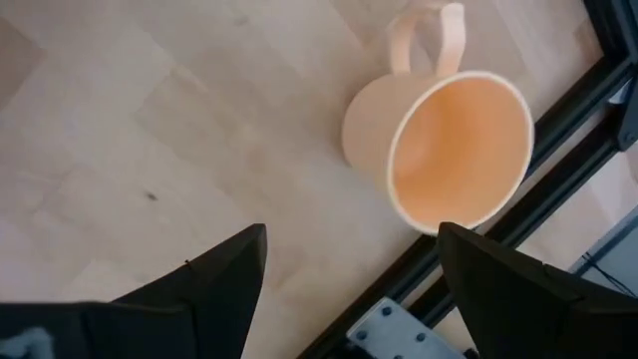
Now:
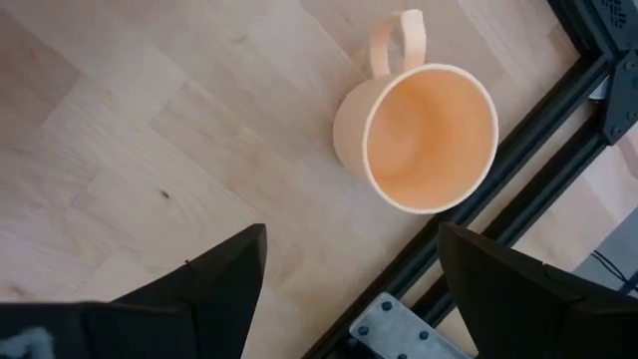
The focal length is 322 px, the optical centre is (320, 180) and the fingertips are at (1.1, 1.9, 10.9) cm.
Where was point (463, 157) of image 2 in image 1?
[489, 169]
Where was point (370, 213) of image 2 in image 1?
[373, 217]
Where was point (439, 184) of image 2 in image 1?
[459, 198]
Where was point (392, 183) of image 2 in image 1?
[407, 195]
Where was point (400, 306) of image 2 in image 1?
[400, 310]
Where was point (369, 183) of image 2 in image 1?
[386, 195]
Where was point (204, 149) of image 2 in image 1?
[196, 146]
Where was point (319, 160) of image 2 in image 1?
[325, 161]
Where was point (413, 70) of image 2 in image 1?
[451, 77]
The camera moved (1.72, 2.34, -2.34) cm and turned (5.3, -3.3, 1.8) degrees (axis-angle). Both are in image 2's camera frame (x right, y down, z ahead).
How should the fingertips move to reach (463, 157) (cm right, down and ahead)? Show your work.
Match in image 1: (489, 169)
Lens distortion: small
With the camera's turn undone = (489, 169) rotated by (-5.3, 3.3, -1.8) degrees = (514, 193)
Disparity in x = 514 − 463 = 51 px
Pixels from centre = 514 − 320 = 194 px
Depth = (focal length × move right − pixels from centre × move ahead) / disparity = (322 × 1.72 − 194 × (-2.34)) / 51 = (553.84 − (-453.96)) / 51 = 1007.8 / 51 = 19.8 cm
Right of the camera = (x − centre x) × depth / focal length = (463 − 320) × 19.8 / 322 = 8.8 cm
Down from the camera = (y − centre y) × depth / focal length = (157 − 180) × 19.8 / 322 = -1.4 cm
Offset = (right, down, depth) − fingertips = (8.8, -1.4, 19.8) − (1.1, 1.9, 10.9) = (7.7, -3.3, 8.9) cm
Between the fingers? no
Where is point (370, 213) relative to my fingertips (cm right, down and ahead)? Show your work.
Match in image 1: (373, 217)
Lens distortion: small
With the camera's turn undone = (373, 217) rotated by (-5.3, 3.3, -1.8) degrees = (395, 246)
Disparity in y = 246 − 213 = 33 px
Pixels from centre = 246 − 180 = 66 px
Depth = (focal length × move down − pixels from centre × move ahead) / disparity = (322 × 2.34 − 66 × (-2.34)) / 33 = (753.48 − (-154.44)) / 33 = 907.92 / 33 = 27.5 cm
Right of the camera = (x − centre x) × depth / focal length = (370 − 320) × 27.5 / 322 = 4.3 cm
Down from the camera = (y − centre y) × depth / focal length = (213 − 180) × 27.5 / 322 = 2.8 cm
Offset = (right, down, depth) − fingertips = (4.3, 2.8, 27.5) − (1.1, 1.9, 10.9) = (3.2, 0.9, 16.6) cm
Between the fingers? no
